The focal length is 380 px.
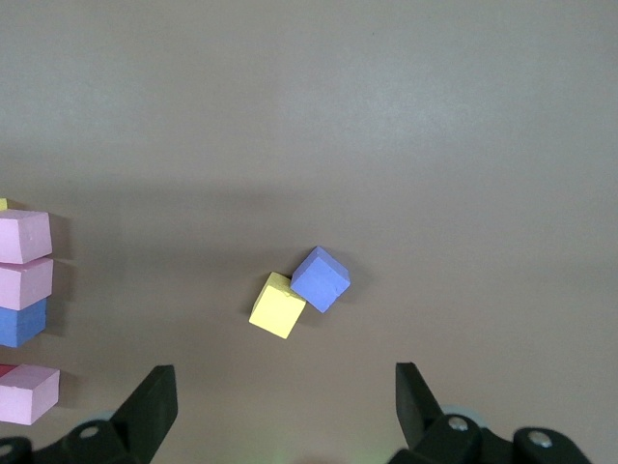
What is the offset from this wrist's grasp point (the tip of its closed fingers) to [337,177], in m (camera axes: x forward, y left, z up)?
(0.366, -0.048, 0.139)

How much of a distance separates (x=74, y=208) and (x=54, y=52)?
213 millimetres

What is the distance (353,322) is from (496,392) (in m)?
0.27

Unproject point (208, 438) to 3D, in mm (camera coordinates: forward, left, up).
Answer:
(636, 177, -351)

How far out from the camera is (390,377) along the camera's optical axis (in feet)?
1.97

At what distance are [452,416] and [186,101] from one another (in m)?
0.51

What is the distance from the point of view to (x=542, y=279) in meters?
0.56

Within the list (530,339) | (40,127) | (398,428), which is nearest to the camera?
(40,127)

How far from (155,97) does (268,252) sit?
0.27 metres

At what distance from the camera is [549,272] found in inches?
21.77

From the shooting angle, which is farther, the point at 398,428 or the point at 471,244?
the point at 398,428

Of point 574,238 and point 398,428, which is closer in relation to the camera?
point 574,238

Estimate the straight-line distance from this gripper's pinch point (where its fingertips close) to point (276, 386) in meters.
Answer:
0.49

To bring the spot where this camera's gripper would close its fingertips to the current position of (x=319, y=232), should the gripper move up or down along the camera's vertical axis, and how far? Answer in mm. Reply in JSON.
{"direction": "up", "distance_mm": 61}

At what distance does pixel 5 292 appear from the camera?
1.679ft

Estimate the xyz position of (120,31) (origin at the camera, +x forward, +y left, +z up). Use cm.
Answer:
(49.2, 25.4, 26.9)

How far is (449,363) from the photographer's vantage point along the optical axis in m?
0.59

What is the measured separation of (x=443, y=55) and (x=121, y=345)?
0.65 metres

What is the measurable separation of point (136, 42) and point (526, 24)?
0.51 metres

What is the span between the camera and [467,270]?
0.56 meters

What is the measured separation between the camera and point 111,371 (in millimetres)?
611

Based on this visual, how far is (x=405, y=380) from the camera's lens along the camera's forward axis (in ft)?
0.45

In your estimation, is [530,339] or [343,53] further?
[530,339]

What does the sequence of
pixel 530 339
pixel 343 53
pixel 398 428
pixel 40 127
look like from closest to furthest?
pixel 343 53
pixel 40 127
pixel 530 339
pixel 398 428

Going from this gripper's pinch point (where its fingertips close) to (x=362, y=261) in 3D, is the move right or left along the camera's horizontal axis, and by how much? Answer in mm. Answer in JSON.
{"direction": "right", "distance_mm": 87}

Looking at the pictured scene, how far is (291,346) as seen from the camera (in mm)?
591

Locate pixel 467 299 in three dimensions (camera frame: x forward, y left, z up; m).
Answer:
(0.566, -0.238, -0.100)
